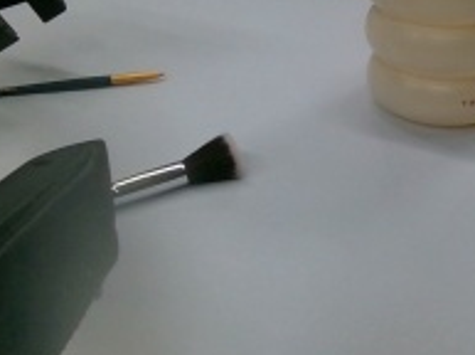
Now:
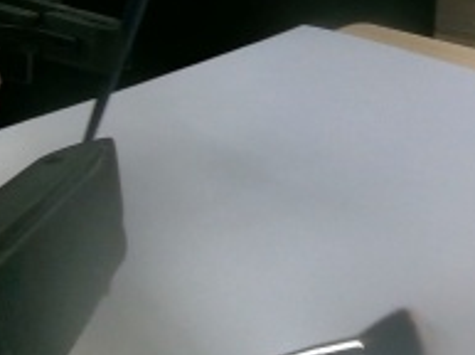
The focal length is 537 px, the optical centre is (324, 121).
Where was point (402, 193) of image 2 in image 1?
[229, 73]
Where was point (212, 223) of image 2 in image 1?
[48, 112]
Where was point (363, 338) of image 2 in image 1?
[186, 162]
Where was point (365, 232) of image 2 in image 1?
[194, 103]
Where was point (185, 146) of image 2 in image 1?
[18, 61]
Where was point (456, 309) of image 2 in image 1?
[270, 141]
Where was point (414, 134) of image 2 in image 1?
[244, 33]
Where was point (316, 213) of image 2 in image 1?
[150, 95]
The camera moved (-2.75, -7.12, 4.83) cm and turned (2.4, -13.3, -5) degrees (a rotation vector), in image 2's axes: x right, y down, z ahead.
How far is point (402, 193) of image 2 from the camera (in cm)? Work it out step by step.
In image 1: (229, 73)
Lens distortion: small
Without the rotation = (229, 73) rotated by (-2.4, 13.3, 5) degrees = (358, 94)
Parallax in y = 94 - 193 = -99 px
Pixels from centre = 94 - 121 = -27 px
Depth = (focal length * move down - pixels from centre * move ahead) / parallax = (537 * (-7.12) - (-27) * 4.83) / (-99) = (-3823.44 - (-130.41)) / (-99) = -3693.03 / (-99) = 37.3 cm
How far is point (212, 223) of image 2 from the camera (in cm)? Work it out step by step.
In image 1: (48, 112)
Lens distortion: small
Without the rotation = (48, 112) rotated by (-2.4, 13.3, 5) degrees = (192, 118)
Parallax in y = 118 - 223 = -105 px
Pixels from centre = 118 - 121 = -3 px
Depth = (focal length * move down - pixels from centre * move ahead) / parallax = (537 * (-7.12) - (-3) * 4.83) / (-105) = (-3823.44 - (-14.49)) / (-105) = -3808.95 / (-105) = 36.3 cm
